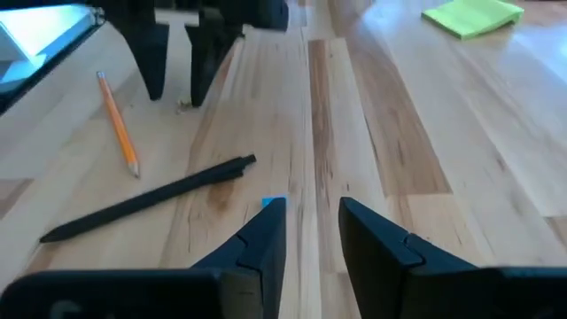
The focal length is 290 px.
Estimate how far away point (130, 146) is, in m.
0.238
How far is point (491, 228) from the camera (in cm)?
16.7
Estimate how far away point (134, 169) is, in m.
0.220
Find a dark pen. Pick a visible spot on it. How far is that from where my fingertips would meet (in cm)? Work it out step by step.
Where the fingertips would meet: pixel (317, 209), depth ≈ 10.9 cm
Dark pen: pixel (151, 199), depth ≈ 19.5 cm
Ahead = object depth − fingertip depth = 19.5 − 10.9 = 8.6 cm
Right of the fingertips ≈ -10.3 cm
Down from the fingertips ≈ 0.8 cm
Straight-line distance = √(ahead² + right² + down²) = √(8.6² + (-10.3)² + 0.8²) = 13.4 cm
